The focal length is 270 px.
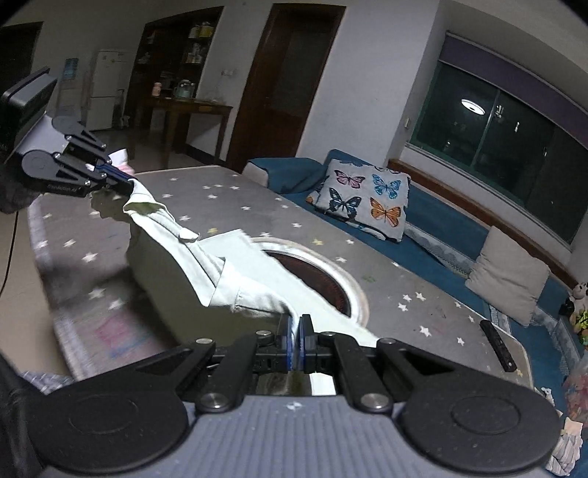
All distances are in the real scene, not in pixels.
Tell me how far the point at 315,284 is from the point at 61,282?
0.46 metres

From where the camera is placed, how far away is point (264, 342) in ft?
0.33

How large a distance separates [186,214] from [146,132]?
4194mm

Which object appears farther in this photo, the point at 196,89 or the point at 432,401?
the point at 196,89

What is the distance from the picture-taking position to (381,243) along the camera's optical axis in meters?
1.68

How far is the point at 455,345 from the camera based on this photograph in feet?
1.55

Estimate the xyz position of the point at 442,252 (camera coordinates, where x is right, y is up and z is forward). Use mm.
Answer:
(1068, 18, 1767)

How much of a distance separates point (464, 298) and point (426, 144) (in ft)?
5.62

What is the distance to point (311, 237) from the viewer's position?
682 millimetres

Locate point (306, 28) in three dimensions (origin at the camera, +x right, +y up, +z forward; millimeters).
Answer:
(121, 2399, 2147)

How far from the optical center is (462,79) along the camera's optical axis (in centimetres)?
191.6

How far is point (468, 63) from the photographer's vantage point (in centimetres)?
177.6

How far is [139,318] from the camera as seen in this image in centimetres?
32.0

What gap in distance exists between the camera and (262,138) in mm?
2715

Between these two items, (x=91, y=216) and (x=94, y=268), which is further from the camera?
(x=91, y=216)

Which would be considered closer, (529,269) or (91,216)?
(91,216)

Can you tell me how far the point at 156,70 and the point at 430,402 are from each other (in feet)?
16.36

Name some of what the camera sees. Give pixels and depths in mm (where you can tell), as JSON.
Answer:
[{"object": "heater", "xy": [323, 279], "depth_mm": 551}, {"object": "remote", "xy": [496, 346], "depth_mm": 487}, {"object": "garment", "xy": [191, 265]}]
